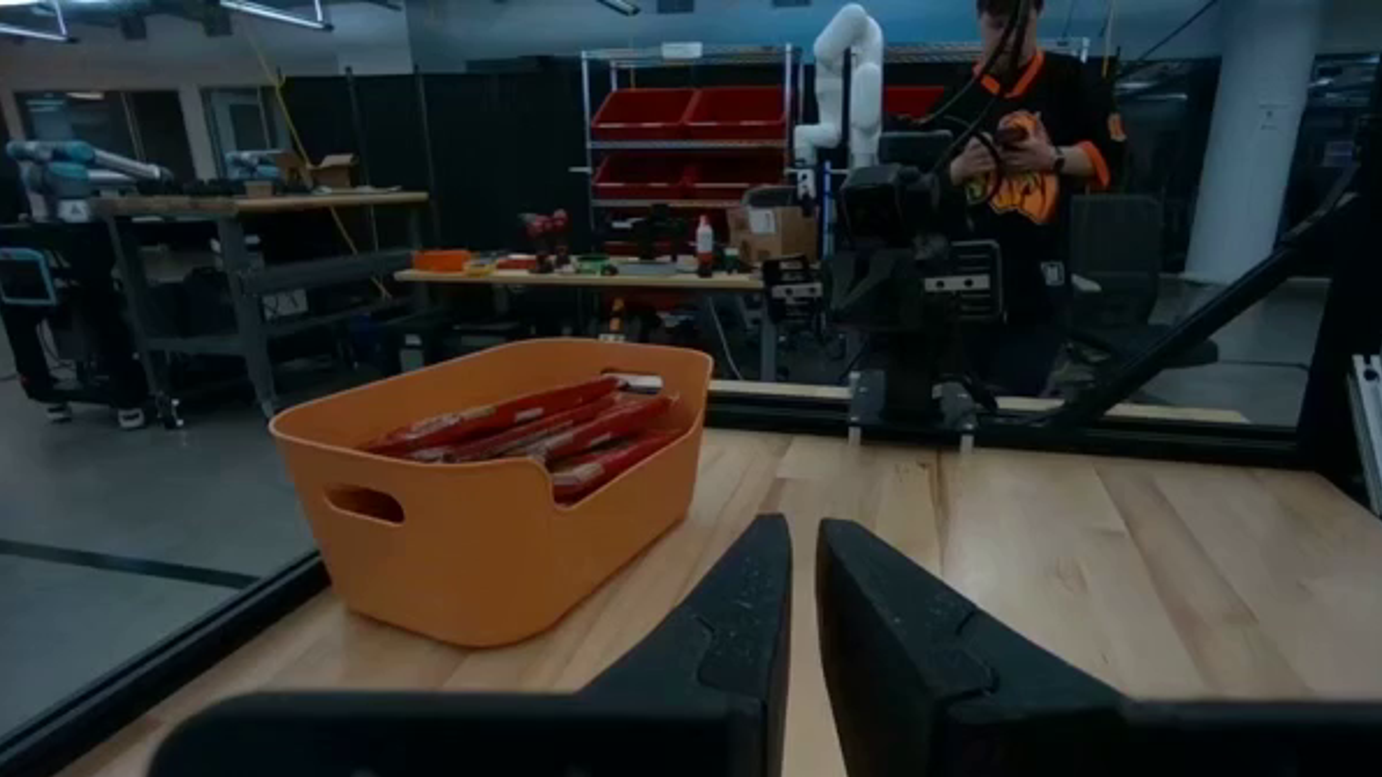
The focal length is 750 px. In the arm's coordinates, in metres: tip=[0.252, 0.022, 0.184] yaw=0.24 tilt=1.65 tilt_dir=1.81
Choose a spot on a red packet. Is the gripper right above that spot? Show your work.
Red packet: pixel (444, 430)
Spot straight below the gripper: below the picture
Error right in the picture ≈ -0.198 m
Error up in the picture ≈ 0.355 m
Picture right, in the arm's axes = (cos(yaw), sin(yaw)) = (cos(0.24), sin(0.24)) = (0.971, 0.238)
Picture up, in the arm's axes = (-sin(yaw), cos(yaw)) = (-0.238, 0.971)
Move = error right * picture right + error up * picture up = -0.198 * (0.971, 0.238) + 0.355 * (-0.238, 0.971) = (-0.277, 0.298) m
Goal = tip + move = (0.252, 0.022) + (-0.277, 0.298) = (-0.025, 0.320) m
Length of the move = sqrt((-0.277)^2 + 0.298^2) = 0.407 m
Lined up (within 0.02 m)? 0.407 >= 0.02, so no
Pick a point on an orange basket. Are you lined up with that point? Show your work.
Orange basket: pixel (464, 560)
Spot straight below the gripper: below the picture
Error right in the picture ≈ -0.155 m
Error up in the picture ≈ 0.260 m
Picture right, in the arm's axes = (cos(yaw), sin(yaw)) = (cos(0.24), sin(0.24)) = (0.971, 0.238)
Picture up, in the arm's axes = (-sin(yaw), cos(yaw)) = (-0.238, 0.971)
Move = error right * picture right + error up * picture up = -0.155 * (0.971, 0.238) + 0.260 * (-0.238, 0.971) = (-0.212, 0.216) m
Goal = tip + move = (0.252, 0.022) + (-0.212, 0.216) = (0.040, 0.238) m
Length of the move = sqrt((-0.212)^2 + 0.216^2) = 0.303 m
Lined up (within 0.02 m)? 0.303 >= 0.02, so no
